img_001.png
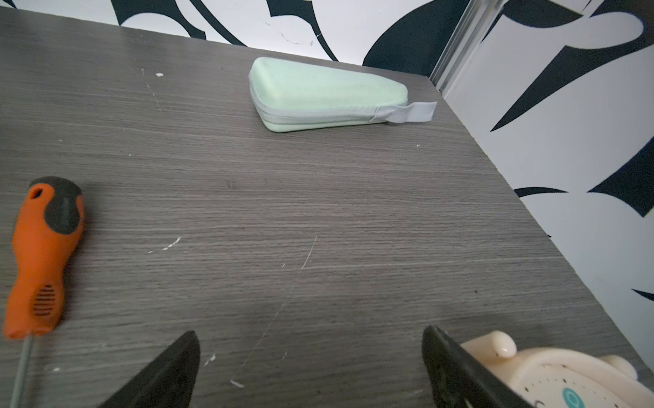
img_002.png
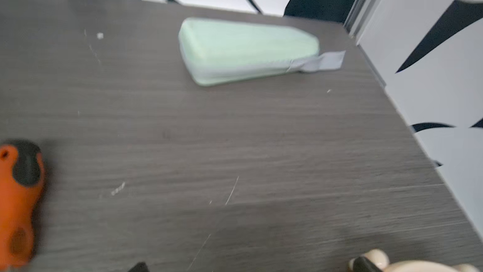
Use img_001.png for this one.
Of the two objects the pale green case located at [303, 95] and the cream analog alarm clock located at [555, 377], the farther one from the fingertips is the pale green case.
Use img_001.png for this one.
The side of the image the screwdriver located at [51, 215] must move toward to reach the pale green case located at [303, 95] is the right.
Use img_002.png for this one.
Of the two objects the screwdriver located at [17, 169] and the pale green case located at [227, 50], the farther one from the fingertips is the pale green case.
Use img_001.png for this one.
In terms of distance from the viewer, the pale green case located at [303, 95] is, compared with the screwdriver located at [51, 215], farther.
